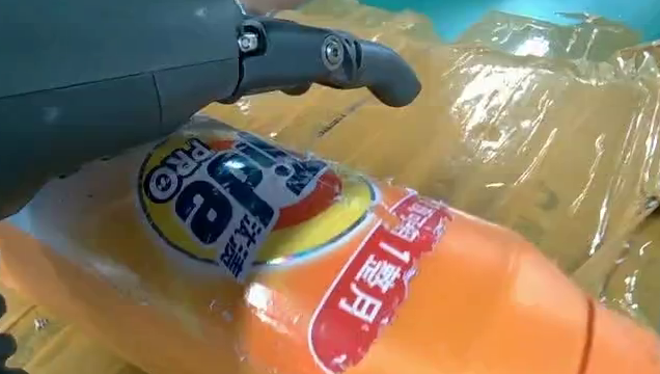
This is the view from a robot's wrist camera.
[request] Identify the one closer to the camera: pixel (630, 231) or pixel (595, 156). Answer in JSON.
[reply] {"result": "pixel (630, 231)"}
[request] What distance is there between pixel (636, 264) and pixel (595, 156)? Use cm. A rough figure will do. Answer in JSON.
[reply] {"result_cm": 7}
